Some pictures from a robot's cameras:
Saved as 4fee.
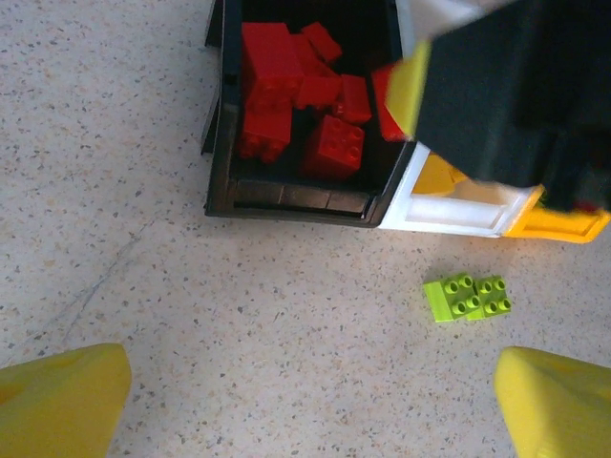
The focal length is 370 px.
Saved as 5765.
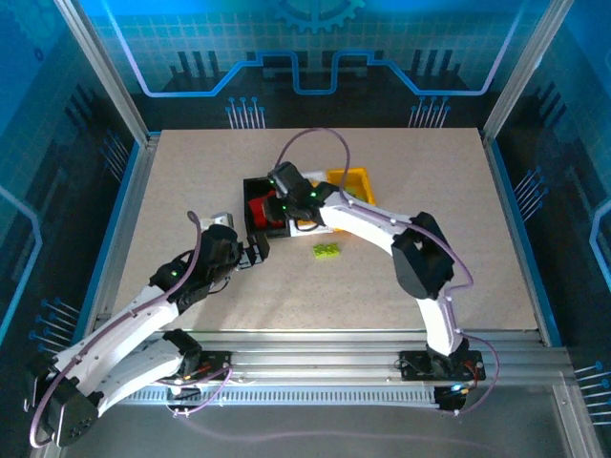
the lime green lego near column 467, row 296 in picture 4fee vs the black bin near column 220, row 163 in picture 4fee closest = black bin
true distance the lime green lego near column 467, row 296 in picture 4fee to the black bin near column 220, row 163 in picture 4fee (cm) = 21.2
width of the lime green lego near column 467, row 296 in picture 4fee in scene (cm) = 3.6
